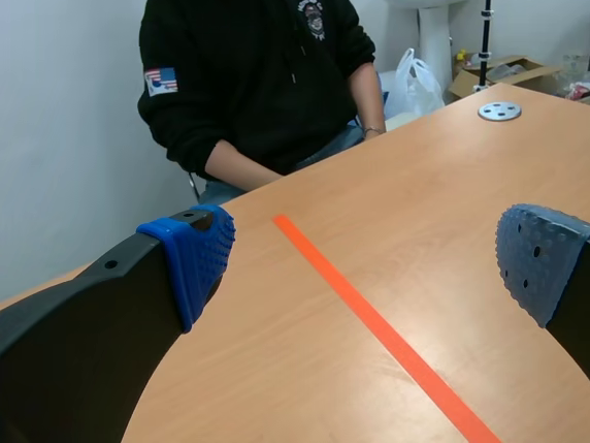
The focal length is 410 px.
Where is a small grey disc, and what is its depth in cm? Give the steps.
Pixel: (496, 112)
Endpoints: (479, 112), (521, 112)
Size in pixels = 521 - 479 = 42 px
Physical size ≈ 7.5 cm
Depth = focal length · physical size / size in pixels = 410 · 7.5 / 42 = 73.2 cm
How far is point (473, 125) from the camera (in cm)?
74.3
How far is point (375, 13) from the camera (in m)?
2.399
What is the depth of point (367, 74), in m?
1.050
